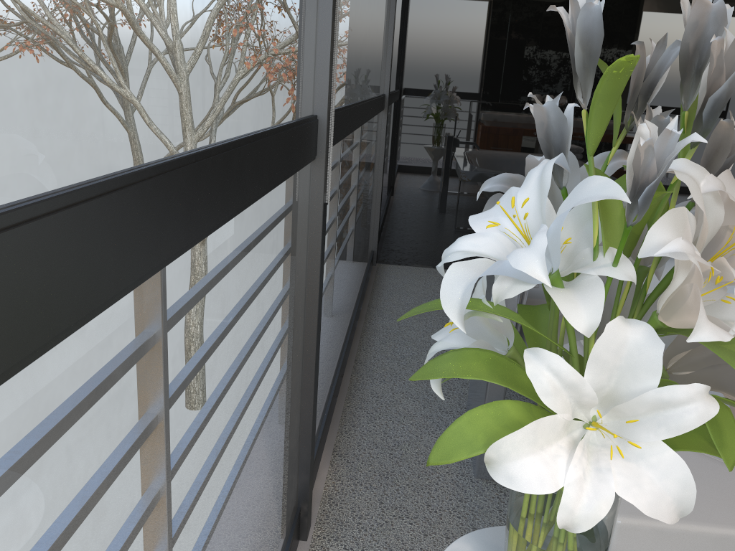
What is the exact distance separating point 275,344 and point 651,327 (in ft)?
6.10

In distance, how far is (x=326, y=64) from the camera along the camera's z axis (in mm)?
1320

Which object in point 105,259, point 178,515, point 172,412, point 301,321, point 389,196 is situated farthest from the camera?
point 389,196

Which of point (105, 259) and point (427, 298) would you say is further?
point (427, 298)

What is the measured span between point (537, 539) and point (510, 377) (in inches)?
9.2

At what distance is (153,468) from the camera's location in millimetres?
2967

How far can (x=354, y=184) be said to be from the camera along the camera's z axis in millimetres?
3502

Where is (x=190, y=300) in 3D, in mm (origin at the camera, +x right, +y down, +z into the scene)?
(-867, 156, 3118)

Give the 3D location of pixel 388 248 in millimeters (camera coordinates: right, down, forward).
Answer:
(139, -135, 4168)

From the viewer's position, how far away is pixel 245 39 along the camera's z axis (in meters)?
7.77

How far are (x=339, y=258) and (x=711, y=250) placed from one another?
234 centimetres

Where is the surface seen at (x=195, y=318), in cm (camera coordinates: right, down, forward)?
(-220, 63, 815)

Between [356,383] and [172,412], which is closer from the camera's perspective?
[172,412]

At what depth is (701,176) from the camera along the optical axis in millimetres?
653

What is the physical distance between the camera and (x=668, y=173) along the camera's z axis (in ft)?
12.8

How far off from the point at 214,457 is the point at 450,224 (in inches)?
86.0

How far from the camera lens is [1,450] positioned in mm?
1720

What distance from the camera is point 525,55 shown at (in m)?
3.77

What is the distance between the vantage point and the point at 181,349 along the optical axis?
1.61m

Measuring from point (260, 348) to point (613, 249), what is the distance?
0.82 meters

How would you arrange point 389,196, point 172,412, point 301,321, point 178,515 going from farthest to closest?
point 389,196 > point 178,515 > point 301,321 > point 172,412

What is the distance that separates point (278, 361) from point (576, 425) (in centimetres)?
78
